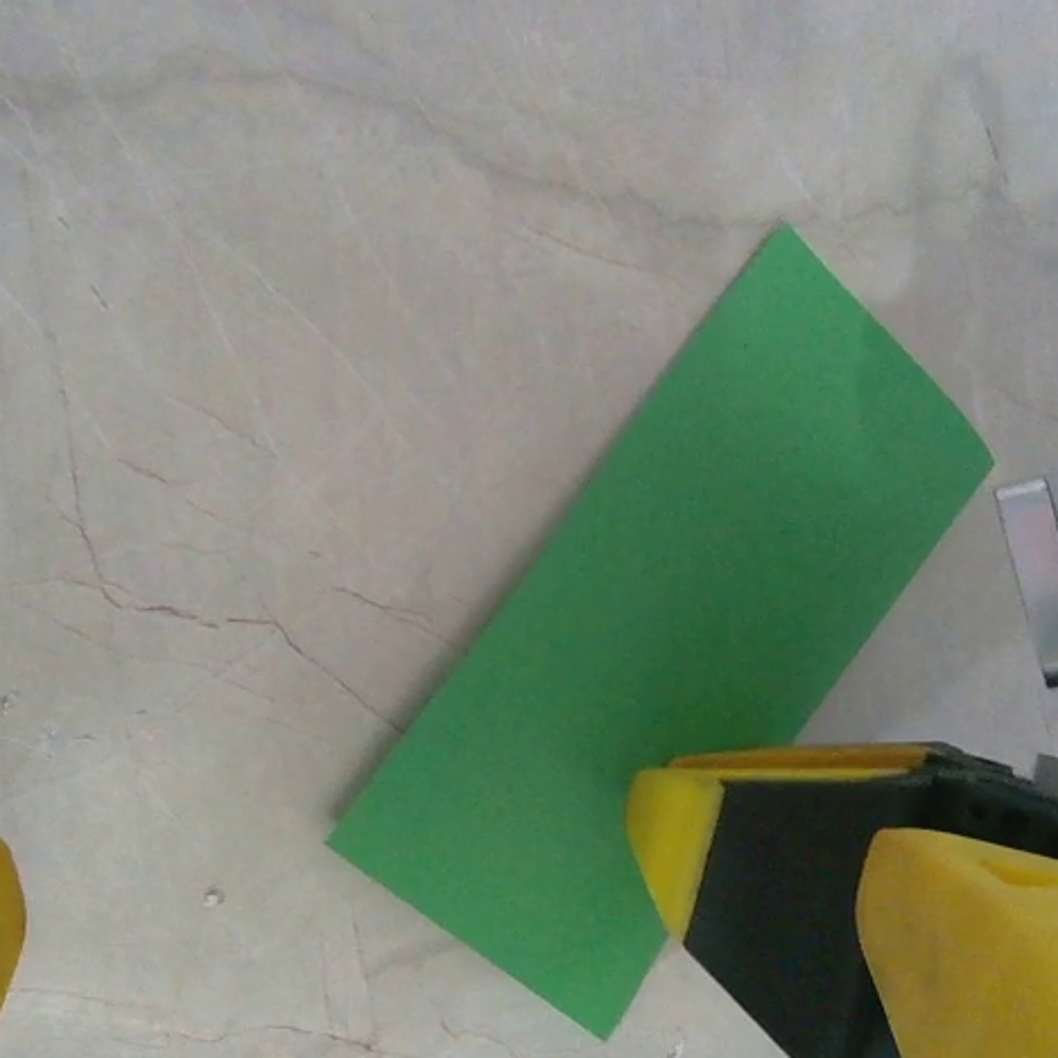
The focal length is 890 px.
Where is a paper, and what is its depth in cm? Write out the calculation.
Location: (792, 469)
Edges: (465, 940), (893, 342)
Apparent span = √((893 − 465)² + (940 − 342)²) = 735 px
Actual span ≈ 20.4 cm
Depth = focal length × actual span ÷ apparent span = 890 × 20.4 ÷ 735 = 24.7 cm
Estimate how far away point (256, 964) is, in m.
0.198
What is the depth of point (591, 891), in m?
0.227
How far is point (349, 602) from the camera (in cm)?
20.2
